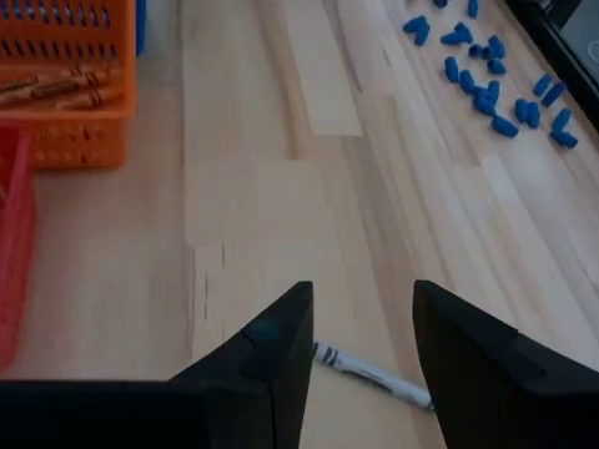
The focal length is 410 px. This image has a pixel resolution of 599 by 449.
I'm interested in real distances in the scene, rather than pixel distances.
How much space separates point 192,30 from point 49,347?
268 millimetres

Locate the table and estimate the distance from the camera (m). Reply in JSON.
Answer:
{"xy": [292, 162], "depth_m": 0.287}

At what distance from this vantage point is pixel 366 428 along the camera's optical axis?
20.2cm

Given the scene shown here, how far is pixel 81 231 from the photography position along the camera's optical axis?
232 millimetres

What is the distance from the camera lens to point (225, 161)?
277 mm

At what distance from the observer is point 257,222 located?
10.05 inches

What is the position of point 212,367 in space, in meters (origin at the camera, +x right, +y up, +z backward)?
(-0.013, -0.021, -0.061)

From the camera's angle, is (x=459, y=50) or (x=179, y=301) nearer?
(x=179, y=301)

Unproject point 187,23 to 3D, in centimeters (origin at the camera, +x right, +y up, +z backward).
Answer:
(-9.5, 17.2, -35.0)

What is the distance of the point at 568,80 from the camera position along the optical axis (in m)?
0.406

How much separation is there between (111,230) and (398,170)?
0.198 metres

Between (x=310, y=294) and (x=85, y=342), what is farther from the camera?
(x=85, y=342)

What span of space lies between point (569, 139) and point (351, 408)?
31.2 cm

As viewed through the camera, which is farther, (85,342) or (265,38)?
(265,38)

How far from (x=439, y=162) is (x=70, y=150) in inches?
9.96

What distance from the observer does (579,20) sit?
7.735ft

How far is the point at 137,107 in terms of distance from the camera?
0.946ft

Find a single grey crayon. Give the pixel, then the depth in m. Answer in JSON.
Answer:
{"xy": [370, 373], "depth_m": 0.215}

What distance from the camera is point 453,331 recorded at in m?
0.076
